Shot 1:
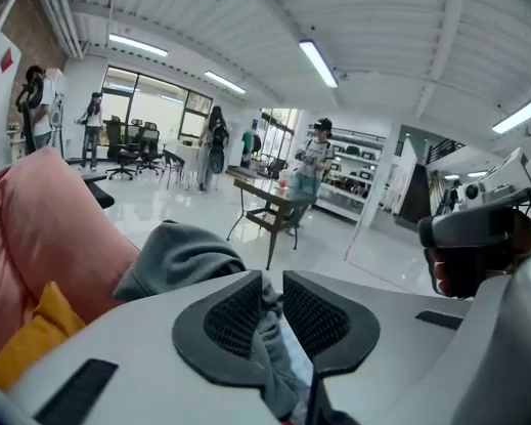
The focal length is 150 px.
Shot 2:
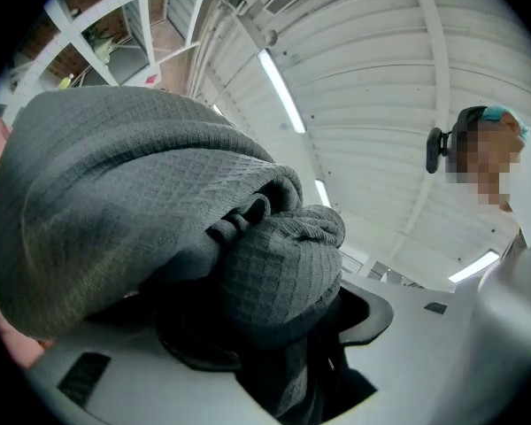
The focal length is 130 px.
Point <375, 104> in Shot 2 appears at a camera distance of 0.84 metres.
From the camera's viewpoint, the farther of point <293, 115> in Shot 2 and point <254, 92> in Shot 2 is point <254, 92> in Shot 2.
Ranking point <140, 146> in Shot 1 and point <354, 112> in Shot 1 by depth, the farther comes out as point <354, 112> in Shot 1.
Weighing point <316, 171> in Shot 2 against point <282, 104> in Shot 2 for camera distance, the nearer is point <282, 104> in Shot 2.
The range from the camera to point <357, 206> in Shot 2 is 2.25 metres.
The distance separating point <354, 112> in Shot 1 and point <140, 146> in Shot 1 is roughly 4.81 metres.
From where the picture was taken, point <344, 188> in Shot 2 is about 2.23 metres away.
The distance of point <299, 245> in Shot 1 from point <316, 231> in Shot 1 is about 0.63 metres.
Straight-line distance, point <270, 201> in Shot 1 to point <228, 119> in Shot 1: 4.30 metres.
